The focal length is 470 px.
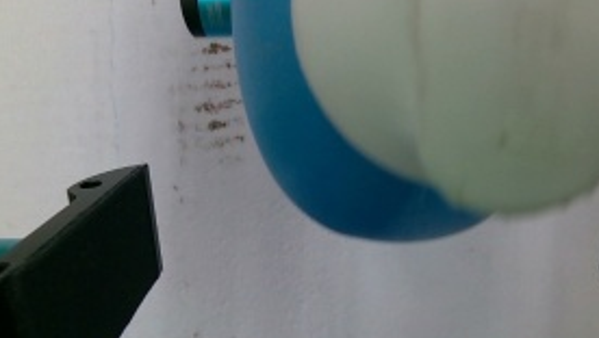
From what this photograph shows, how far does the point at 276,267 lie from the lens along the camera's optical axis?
28.4 cm

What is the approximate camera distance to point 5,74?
0.972ft

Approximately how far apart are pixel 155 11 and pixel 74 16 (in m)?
0.048

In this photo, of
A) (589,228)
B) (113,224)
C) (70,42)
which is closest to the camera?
(113,224)

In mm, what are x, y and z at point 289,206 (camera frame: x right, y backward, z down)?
(-5, -283, 23)

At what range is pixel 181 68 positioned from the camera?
0.288 m

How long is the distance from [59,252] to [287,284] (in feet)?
0.731

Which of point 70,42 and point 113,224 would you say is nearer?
point 113,224

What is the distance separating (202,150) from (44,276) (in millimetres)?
223

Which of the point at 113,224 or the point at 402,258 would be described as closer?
the point at 113,224

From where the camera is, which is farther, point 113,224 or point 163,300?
point 163,300

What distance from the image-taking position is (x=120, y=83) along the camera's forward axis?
0.291m

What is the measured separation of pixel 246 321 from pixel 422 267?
11.0cm

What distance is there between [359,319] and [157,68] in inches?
7.61

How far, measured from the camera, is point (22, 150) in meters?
0.295

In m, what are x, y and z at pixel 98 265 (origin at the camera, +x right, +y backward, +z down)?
(-0.033, -0.080, 0.016)

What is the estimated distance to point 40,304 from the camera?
66mm

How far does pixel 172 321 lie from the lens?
0.948ft

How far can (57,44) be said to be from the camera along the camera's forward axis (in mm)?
294

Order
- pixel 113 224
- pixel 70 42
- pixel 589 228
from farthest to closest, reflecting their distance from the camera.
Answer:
pixel 70 42
pixel 589 228
pixel 113 224

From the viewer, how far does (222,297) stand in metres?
0.287

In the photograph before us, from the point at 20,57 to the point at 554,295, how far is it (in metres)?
0.352

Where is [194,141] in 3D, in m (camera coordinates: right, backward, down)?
(-0.062, -0.287, -0.016)
